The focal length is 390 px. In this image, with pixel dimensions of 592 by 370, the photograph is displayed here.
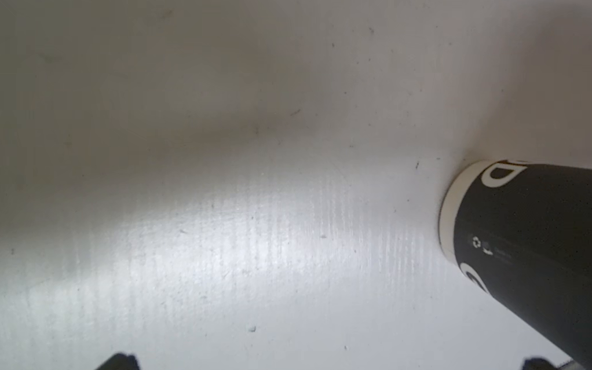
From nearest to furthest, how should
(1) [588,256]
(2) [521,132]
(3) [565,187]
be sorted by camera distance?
(1) [588,256] → (3) [565,187] → (2) [521,132]

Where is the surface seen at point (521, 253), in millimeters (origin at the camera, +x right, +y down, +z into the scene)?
(91, 26, 150)

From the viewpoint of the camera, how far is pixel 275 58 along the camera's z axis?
0.508 ft

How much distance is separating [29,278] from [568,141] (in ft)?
0.943

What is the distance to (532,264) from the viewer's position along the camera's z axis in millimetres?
145

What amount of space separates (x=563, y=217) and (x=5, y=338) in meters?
0.203

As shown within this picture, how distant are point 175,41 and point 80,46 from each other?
29mm

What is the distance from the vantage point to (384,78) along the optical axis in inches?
6.89

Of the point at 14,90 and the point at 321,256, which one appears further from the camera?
the point at 321,256

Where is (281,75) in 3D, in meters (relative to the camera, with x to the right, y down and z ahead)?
(-0.005, -0.042, 0.157)

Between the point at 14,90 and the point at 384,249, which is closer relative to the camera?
the point at 14,90

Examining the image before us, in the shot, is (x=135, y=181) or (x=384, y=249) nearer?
(x=135, y=181)

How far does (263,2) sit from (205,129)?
51mm

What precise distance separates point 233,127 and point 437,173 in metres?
0.111

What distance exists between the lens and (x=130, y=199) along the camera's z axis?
14.8cm

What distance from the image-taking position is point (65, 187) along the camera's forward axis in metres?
0.140

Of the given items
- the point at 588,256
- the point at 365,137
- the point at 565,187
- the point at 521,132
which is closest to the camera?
the point at 588,256

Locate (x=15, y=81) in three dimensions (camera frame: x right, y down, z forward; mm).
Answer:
(-87, -31, 128)

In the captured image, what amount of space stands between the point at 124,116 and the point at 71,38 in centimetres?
2.7

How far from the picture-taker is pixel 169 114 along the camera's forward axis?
0.480ft

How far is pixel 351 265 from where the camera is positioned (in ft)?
0.631

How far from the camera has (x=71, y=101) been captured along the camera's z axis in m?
0.135

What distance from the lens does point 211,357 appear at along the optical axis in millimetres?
176
